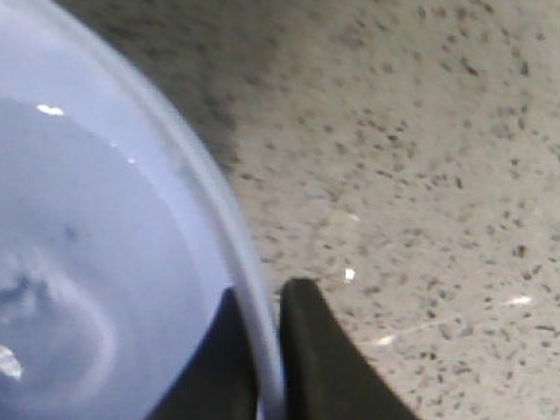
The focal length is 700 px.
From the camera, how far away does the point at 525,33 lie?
175 millimetres

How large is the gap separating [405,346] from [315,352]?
10.0 centimetres

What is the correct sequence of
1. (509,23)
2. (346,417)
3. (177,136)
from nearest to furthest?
1. (346,417)
2. (177,136)
3. (509,23)

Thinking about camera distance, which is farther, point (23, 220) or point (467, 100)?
point (467, 100)

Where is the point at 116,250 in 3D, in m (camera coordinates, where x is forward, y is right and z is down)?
(0.154, -0.036, 0.009)

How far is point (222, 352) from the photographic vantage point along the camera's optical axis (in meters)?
0.092

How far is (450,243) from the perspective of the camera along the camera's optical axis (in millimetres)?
182

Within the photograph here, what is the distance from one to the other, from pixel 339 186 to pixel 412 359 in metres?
0.048

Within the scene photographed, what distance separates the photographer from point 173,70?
0.181m

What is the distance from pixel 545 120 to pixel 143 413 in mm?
119

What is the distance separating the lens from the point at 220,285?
0.469 ft

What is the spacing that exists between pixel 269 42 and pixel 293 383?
0.110m

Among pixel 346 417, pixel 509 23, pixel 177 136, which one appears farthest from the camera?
pixel 509 23

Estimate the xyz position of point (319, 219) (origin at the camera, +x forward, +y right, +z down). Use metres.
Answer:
(0.184, 0.010, 0.002)

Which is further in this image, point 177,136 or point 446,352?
point 446,352

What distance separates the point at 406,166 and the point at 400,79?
23 millimetres

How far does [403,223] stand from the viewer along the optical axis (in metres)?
0.183

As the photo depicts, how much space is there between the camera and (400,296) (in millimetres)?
185

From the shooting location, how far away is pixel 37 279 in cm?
15.7

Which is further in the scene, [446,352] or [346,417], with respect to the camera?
[446,352]

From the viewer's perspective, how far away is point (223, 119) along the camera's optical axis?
18.2 centimetres

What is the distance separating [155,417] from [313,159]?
112 mm

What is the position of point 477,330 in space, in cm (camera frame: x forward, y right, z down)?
(18.4, 5.1, 3.1)
